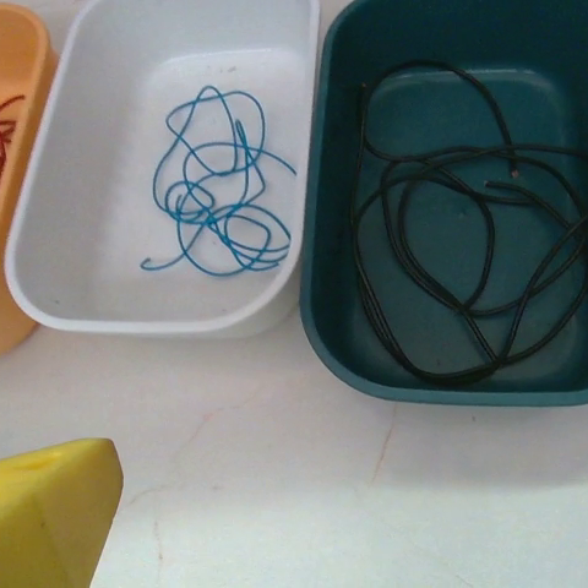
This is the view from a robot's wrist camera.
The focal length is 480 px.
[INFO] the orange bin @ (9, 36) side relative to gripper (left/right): left
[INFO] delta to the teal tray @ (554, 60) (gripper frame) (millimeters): 125 right / 68 up / 271 forward
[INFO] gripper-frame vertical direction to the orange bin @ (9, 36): up
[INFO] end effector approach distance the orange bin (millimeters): 315
